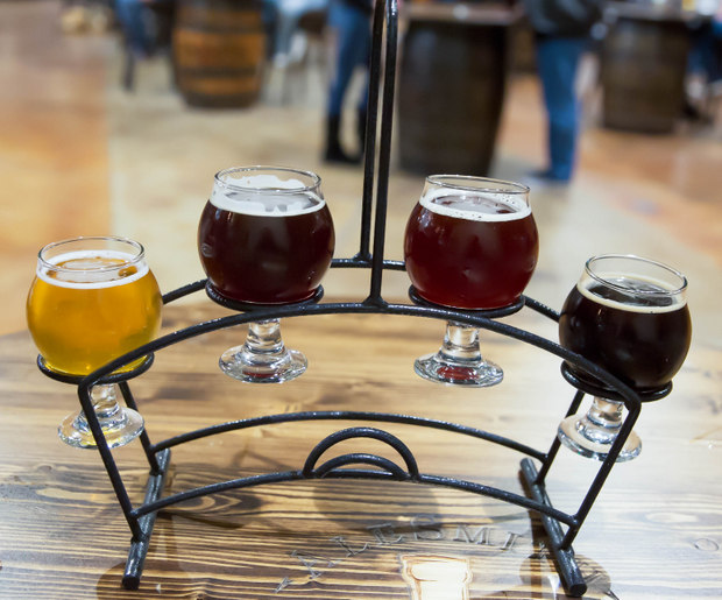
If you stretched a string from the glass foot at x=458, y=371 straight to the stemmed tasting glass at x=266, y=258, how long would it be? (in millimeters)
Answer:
113 millimeters
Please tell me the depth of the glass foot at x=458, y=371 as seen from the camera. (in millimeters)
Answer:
584 millimeters
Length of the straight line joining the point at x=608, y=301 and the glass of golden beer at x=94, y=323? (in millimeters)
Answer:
248 millimeters
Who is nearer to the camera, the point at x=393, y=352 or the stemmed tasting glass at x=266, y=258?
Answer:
the stemmed tasting glass at x=266, y=258
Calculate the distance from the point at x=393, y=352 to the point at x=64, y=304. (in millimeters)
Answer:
201 millimeters
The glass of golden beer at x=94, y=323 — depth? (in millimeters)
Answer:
553 millimeters
